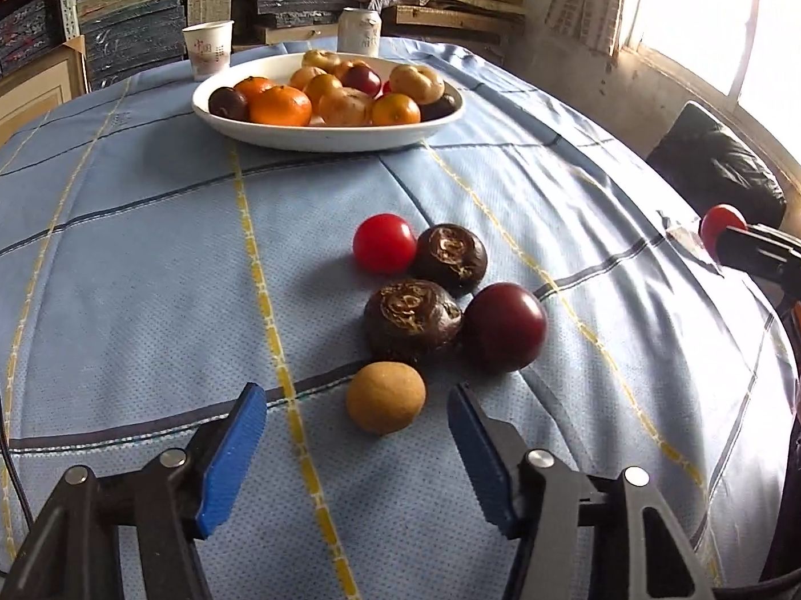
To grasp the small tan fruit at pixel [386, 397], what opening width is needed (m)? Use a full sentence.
Width-wise, the small tan fruit at pixel [386, 397] comes in at 0.027 m.

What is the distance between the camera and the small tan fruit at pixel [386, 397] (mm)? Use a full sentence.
The range from the camera to the small tan fruit at pixel [386, 397] is 119 mm.

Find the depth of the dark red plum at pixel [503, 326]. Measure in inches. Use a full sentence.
In camera coordinates, the dark red plum at pixel [503, 326] has a depth of 5.2 in.

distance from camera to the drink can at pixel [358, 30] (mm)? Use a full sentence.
The camera sees the drink can at pixel [358, 30] at a depth of 407 mm.

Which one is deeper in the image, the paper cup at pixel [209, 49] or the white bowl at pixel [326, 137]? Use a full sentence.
Measured from the camera, the farther of the white bowl at pixel [326, 137] and the paper cup at pixel [209, 49] is the paper cup.

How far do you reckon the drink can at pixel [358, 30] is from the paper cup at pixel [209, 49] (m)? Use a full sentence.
A string stretched from the drink can at pixel [358, 30] to the paper cup at pixel [209, 49] would measure 0.218 m.

